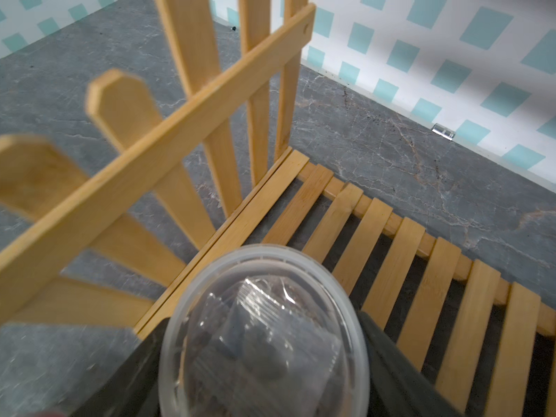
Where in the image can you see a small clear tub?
(260, 324)

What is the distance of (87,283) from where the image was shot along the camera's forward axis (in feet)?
0.37

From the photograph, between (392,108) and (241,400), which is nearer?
(241,400)

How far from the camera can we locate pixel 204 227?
0.605 feet

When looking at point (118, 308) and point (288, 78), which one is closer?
point (118, 308)

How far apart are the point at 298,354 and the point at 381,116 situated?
0.31 m

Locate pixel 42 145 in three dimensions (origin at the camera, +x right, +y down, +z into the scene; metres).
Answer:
(-0.075, -0.019, 0.069)

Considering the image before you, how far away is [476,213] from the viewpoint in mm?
262

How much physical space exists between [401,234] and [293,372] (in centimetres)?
18.0

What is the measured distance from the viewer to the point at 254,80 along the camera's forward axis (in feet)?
0.44

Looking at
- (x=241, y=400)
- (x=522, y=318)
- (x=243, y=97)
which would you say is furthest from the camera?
(x=522, y=318)

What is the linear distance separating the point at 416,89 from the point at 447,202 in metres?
0.16

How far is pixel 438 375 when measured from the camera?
0.600ft

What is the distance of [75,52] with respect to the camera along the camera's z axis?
1.131 ft

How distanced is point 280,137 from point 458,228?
0.20 meters

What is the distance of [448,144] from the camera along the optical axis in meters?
0.30

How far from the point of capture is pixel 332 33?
34.3 cm

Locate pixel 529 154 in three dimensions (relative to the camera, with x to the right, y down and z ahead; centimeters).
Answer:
(31.0, -6.3, 30.9)
